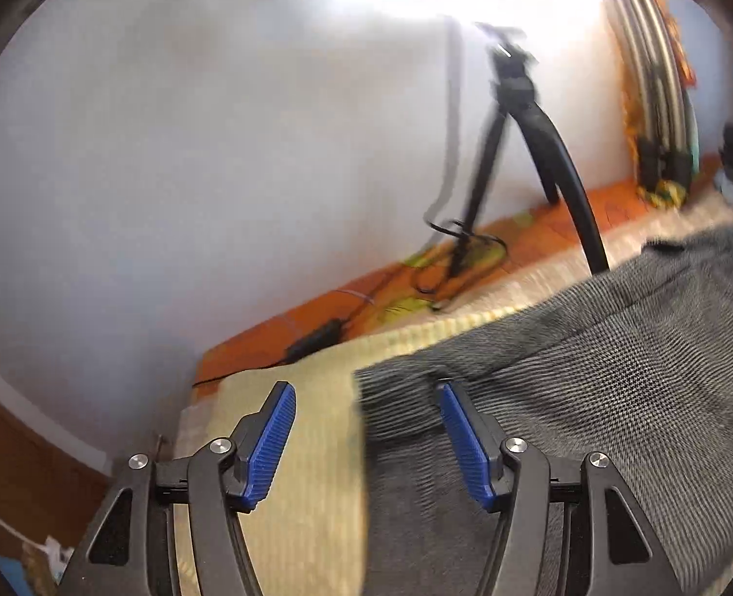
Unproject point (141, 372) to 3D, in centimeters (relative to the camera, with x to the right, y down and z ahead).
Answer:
(-40.7, 12.9, 41.5)

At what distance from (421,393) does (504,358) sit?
53 mm

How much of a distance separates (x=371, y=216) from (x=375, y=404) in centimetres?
18.4

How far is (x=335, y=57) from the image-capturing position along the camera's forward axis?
0.175m

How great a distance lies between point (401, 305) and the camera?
0.281 meters

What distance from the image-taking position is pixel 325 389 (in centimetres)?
24.8

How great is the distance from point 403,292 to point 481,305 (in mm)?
85

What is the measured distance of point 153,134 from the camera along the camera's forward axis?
188mm

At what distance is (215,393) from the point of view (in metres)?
0.334

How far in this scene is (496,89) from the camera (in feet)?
0.507

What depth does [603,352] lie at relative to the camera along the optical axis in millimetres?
135

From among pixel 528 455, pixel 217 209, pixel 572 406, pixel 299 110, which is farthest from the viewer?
pixel 217 209

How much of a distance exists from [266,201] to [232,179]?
0.130 feet

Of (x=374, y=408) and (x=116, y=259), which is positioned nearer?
(x=374, y=408)

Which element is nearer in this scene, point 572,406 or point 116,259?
point 572,406

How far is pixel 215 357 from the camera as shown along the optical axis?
391 millimetres

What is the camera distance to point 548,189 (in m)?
0.257

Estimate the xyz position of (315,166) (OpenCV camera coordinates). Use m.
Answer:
(-0.045, -0.116, 0.243)

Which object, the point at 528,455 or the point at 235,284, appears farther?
the point at 235,284

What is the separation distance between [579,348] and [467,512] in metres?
0.112

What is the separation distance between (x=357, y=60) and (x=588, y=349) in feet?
0.850

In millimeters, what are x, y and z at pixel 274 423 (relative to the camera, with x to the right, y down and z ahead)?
(-30, 41, 89)

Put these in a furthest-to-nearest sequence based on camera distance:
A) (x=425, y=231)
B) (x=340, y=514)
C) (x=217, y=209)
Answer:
1. (x=425, y=231)
2. (x=217, y=209)
3. (x=340, y=514)
